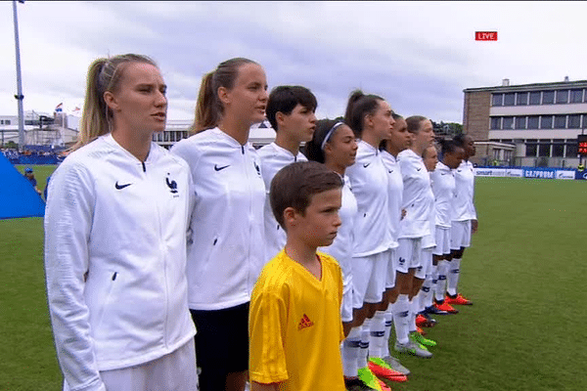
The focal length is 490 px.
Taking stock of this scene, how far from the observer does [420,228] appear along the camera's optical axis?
499 centimetres

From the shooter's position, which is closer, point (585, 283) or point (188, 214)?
point (188, 214)

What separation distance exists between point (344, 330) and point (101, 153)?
89.9 inches

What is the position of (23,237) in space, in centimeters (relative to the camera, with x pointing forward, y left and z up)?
(1102, 604, -93)

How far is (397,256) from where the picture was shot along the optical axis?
4.84 meters

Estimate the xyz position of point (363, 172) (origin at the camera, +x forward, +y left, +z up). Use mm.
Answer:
(4023, -572, 188)

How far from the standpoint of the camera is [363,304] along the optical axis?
4.02 metres

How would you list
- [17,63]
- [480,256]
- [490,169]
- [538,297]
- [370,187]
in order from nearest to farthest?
[370,187]
[538,297]
[480,256]
[17,63]
[490,169]

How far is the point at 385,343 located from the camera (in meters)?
4.60

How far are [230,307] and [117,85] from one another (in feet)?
4.09

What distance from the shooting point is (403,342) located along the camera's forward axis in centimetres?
503

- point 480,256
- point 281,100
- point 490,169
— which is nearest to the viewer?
point 281,100

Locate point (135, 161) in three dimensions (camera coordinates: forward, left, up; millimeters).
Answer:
(2023, 650, 139)

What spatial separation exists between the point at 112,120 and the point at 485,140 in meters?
67.9

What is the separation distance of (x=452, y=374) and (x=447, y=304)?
7.35 feet

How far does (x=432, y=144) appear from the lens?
5.70 meters

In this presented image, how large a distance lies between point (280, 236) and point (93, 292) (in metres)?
1.55

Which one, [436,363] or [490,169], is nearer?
[436,363]

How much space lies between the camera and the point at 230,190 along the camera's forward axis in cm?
261

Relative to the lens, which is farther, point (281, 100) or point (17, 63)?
point (17, 63)

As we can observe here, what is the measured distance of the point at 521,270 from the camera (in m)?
8.65

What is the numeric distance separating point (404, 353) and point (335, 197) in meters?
3.36

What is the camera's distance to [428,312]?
638 cm
